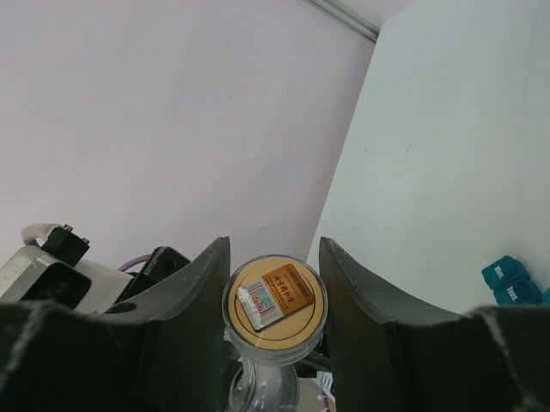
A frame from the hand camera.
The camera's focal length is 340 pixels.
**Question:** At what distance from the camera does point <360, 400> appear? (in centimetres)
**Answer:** About 8.4cm from the camera.

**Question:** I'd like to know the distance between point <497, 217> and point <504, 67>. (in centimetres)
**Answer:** Best guess: 24.0cm.

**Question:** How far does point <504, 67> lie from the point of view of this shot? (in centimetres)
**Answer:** 50.1cm, roughly.

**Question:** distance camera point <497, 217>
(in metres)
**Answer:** Roughly 0.437m.

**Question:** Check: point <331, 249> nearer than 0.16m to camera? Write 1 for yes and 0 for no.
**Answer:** 1

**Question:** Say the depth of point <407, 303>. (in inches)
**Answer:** Close to 3.1in.

